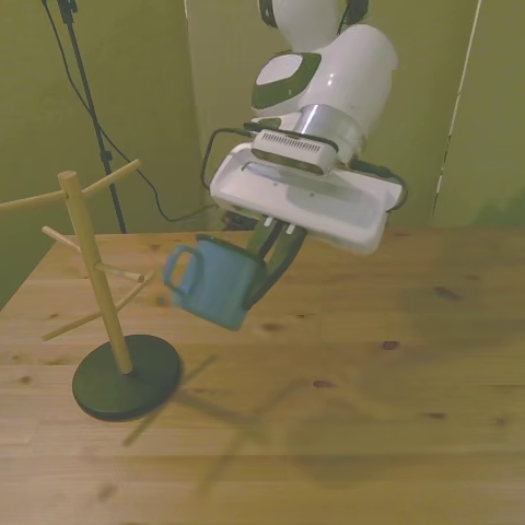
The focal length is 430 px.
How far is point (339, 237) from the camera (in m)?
0.46
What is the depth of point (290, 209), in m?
0.46
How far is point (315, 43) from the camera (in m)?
0.66
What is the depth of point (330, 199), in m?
0.45
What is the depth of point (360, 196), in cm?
44.3
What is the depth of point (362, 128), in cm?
47.1
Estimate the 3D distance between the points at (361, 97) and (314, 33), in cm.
25.1
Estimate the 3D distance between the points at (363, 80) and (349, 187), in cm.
12.2
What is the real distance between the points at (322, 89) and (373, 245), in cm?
18.5
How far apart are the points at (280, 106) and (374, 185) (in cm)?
16.4
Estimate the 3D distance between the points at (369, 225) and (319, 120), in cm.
12.6
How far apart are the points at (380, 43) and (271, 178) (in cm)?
19.3
